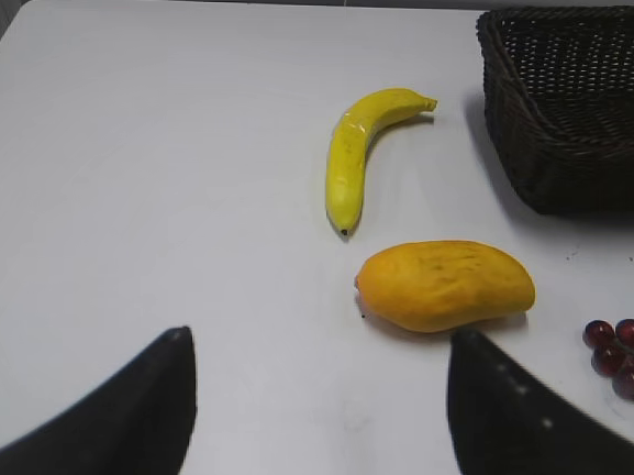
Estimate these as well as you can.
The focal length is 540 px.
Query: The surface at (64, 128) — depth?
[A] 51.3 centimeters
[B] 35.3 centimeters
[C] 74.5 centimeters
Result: A
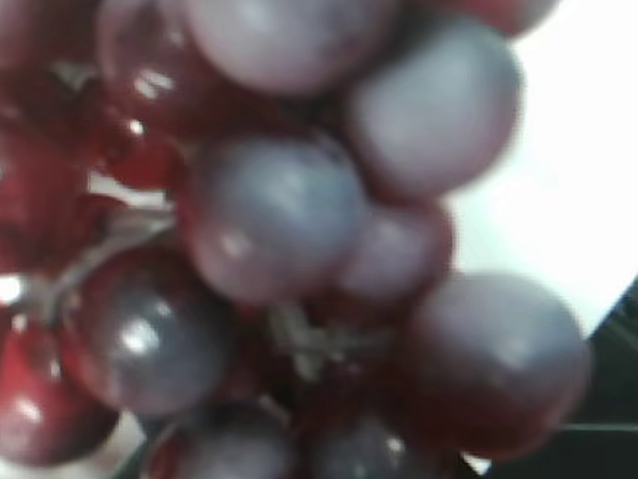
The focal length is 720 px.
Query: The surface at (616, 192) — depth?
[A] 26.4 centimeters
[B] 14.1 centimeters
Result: B
